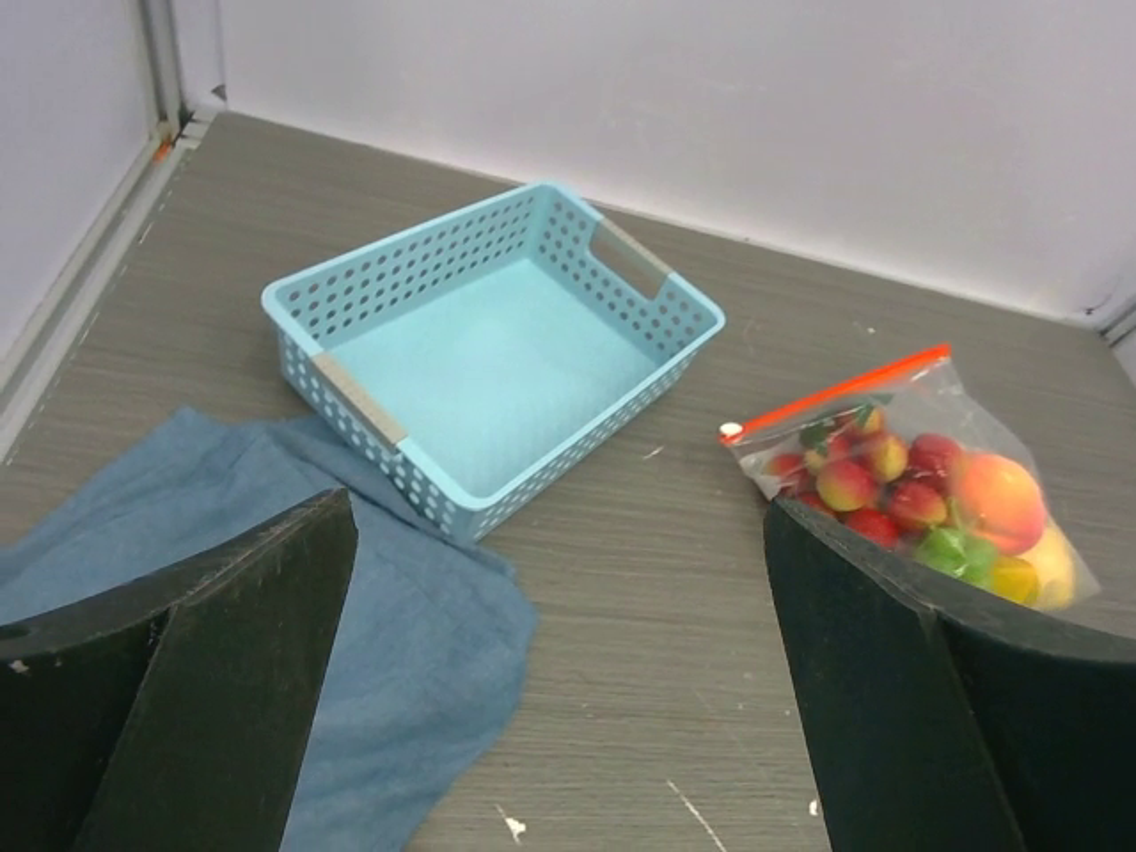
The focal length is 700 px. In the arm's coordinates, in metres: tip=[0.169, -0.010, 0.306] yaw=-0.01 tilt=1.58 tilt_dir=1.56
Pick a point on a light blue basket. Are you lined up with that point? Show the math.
Light blue basket: pixel (480, 345)
Going straight down, the gripper lands at: (408, 795)
Gap right in the image ≈ 0.010 m
Gap up in the image ≈ 0.340 m
Image right, in the arm's axes = (cos(yaw), sin(yaw)) = (cos(-0.01), sin(-0.01)) = (1.000, -0.010)
Image up, in the arm's axes = (-sin(yaw), cos(yaw)) = (0.010, 1.000)
Move = gap right * image right + gap up * image up = 0.010 * (1.000, -0.010) + 0.340 * (0.010, 1.000) = (0.013, 0.340) m
New position = tip + move = (0.169, -0.010) + (0.013, 0.340) = (0.182, 0.330) m
Distance to move = sqrt(0.013^2 + 0.340^2) = 0.340 m
Lined up (within 0.02 m)? 0.340 >= 0.02, so no
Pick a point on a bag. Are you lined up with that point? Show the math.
Bag: pixel (890, 451)
Going straight down, the gripper lands at: (408, 795)
Gap right in the image ≈ 0.296 m
Gap up in the image ≈ 0.219 m
Image right, in the arm's axes = (cos(yaw), sin(yaw)) = (cos(-0.01), sin(-0.01)) = (1.000, -0.010)
Image up, in the arm's axes = (-sin(yaw), cos(yaw)) = (0.010, 1.000)
Move = gap right * image right + gap up * image up = 0.296 * (1.000, -0.010) + 0.219 * (0.010, 1.000) = (0.298, 0.216) m
New position = tip + move = (0.169, -0.010) + (0.298, 0.216) = (0.467, 0.206) m
Distance to move = sqrt(0.298^2 + 0.216^2) = 0.368 m
Lined up (within 0.02 m)? 0.368 >= 0.02, so no
